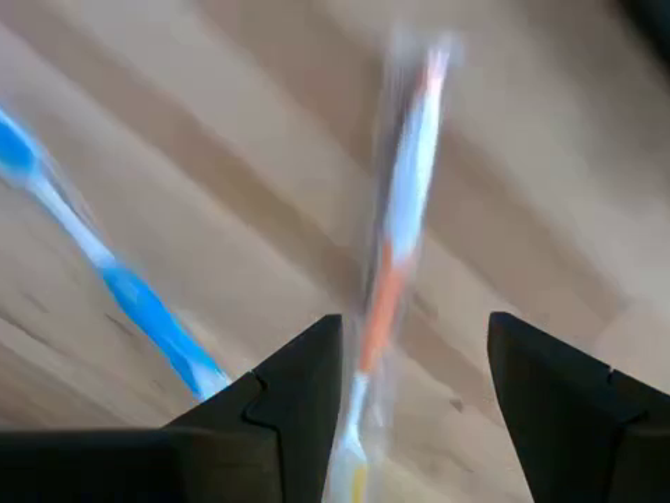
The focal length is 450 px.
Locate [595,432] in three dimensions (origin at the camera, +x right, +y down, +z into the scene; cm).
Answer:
(3.6, 2.5, 5.9)

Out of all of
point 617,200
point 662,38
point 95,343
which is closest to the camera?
point 662,38

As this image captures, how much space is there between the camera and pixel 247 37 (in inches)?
5.86

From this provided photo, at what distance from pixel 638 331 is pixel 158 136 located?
20.9 centimetres

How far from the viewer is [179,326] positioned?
0.183 m

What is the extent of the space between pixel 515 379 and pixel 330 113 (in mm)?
108

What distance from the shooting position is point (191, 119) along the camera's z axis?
0.157m

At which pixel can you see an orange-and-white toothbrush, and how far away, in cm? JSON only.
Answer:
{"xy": [397, 239], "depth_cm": 17.0}

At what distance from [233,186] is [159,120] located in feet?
0.105

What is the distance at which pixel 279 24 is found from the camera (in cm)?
14.7

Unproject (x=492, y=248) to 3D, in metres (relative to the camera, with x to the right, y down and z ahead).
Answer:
(0.062, -0.001, 0.172)

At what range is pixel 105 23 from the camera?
0.148 metres

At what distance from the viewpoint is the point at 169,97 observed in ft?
0.509

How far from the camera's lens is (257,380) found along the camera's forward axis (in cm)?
7.0

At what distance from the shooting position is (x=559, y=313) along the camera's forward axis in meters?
0.182

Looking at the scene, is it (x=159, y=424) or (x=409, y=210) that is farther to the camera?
(x=159, y=424)

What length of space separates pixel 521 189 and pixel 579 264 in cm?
4.2
